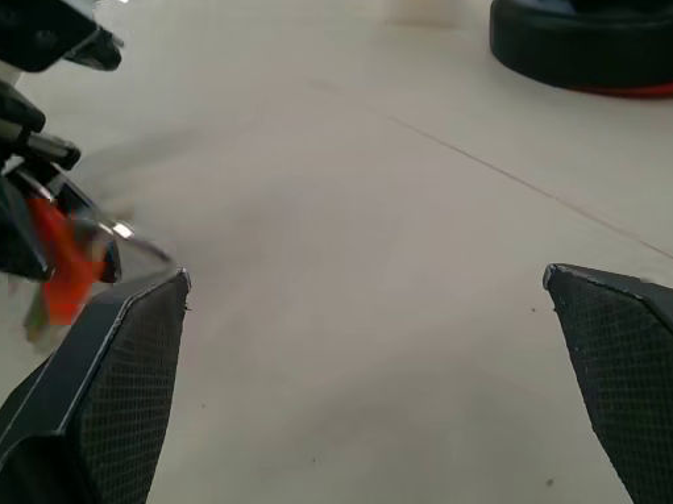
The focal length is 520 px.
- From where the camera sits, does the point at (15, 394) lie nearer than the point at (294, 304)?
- Yes.
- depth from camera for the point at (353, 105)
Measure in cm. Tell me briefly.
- From the lens, the point at (353, 105) is about 37.9 cm away.
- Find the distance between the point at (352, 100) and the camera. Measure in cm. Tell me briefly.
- The point at (352, 100) sits 38.7 cm from the camera.
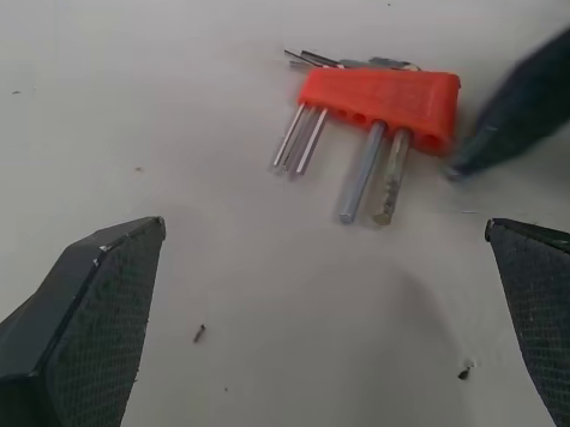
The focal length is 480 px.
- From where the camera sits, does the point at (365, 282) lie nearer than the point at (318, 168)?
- Yes.
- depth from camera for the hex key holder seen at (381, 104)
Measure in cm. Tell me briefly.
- From the lens, the hex key holder seen at (381, 104) is about 14.9 cm away.
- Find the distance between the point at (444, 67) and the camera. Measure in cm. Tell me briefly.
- The point at (444, 67) sits 17.1 cm from the camera.
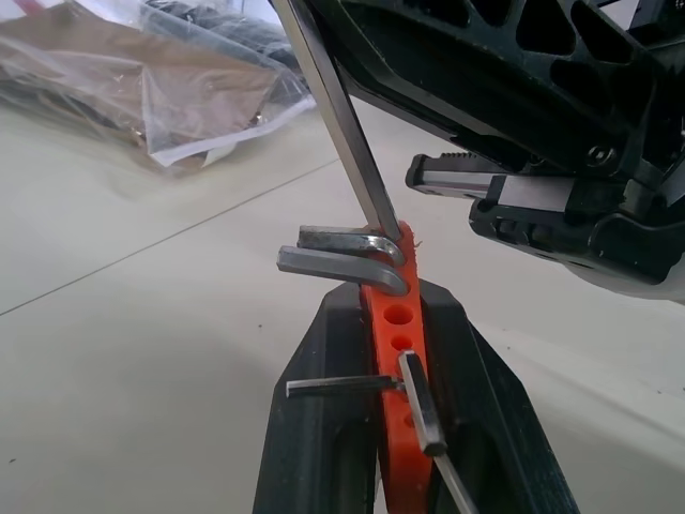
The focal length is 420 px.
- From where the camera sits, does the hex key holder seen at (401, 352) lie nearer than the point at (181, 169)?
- Yes.
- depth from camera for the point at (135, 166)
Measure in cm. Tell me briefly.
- From the lens, the point at (135, 166) is about 28.2 cm away.
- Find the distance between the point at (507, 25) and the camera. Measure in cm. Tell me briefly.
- The point at (507, 25) sits 6.3 cm from the camera.
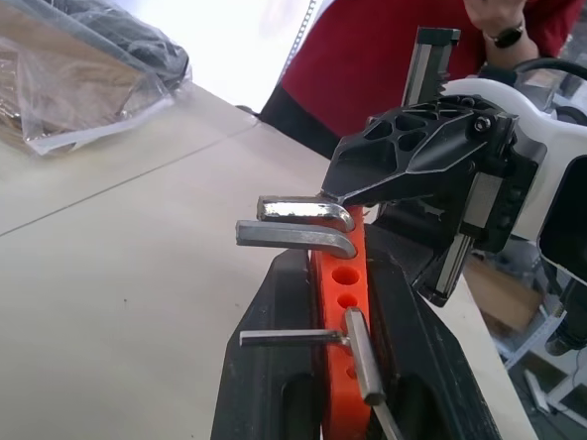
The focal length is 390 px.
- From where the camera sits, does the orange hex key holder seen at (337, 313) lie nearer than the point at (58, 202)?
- Yes.
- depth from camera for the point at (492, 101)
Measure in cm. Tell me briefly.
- From the lens, the point at (492, 101) is about 13.8 cm away.
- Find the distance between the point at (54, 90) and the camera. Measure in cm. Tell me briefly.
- The point at (54, 90) sits 31.6 cm from the camera.
